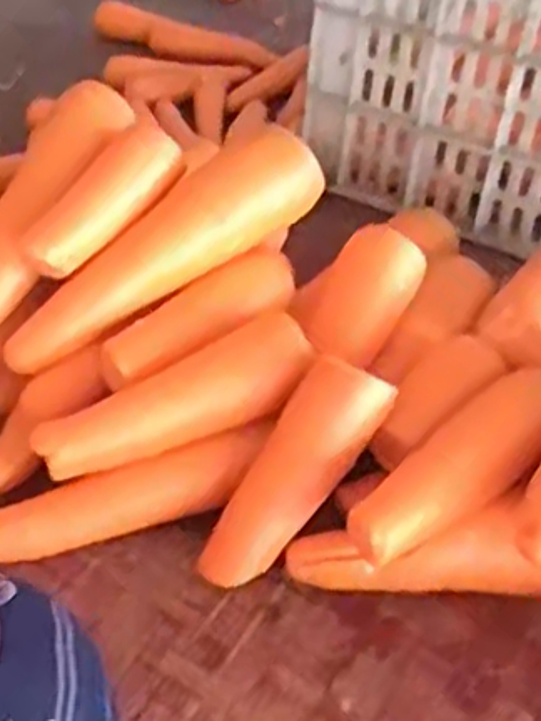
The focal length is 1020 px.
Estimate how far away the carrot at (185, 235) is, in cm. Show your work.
Endpoints: (5, 350), (321, 166)
Physical size ≈ 21.7 cm
Apparent size = √((321 - 5)² + (350 - 166)²) = 366 px
Distance from the camera = focal length × physical size / apparent size = 1020 × 21.7 / 366 = 60.5 cm
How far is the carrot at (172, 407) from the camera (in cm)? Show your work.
Endpoints: (49, 474), (311, 344)
Physical size ≈ 16.0 cm
Apparent size = √((311 - 49)² + (474 - 344)²) = 292 px
Distance from the camera = focal length × physical size / apparent size = 1020 × 16.0 / 292 = 55.9 cm
